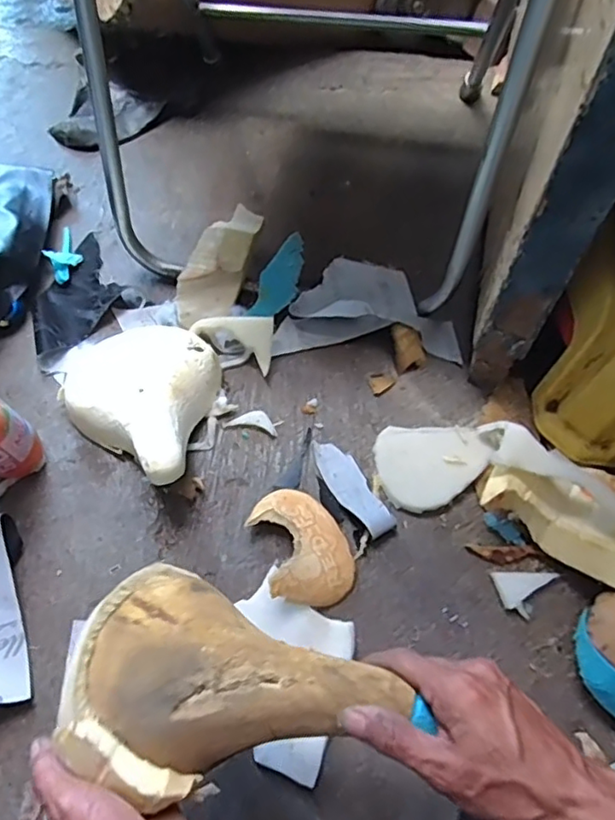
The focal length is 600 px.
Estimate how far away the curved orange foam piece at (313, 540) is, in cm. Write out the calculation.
Endpoints: (279, 489), (325, 607)
Actual size ≈ 12.9 cm
Size in the image = √((325 − 279)² + (607 − 489)²) = 127 px
Distance = focal length × actual size / size in the image = 600 × 12.9 / 127 = 60.9 cm
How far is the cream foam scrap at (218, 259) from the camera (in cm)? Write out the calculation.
Endpoints: (241, 204), (188, 328)
Actual size ≈ 16.9 cm
Size in the image = √((241 − 188)² + (328 − 204)²) = 135 px
Distance = focal length × actual size / size in the image = 600 × 16.9 / 135 = 75.1 cm
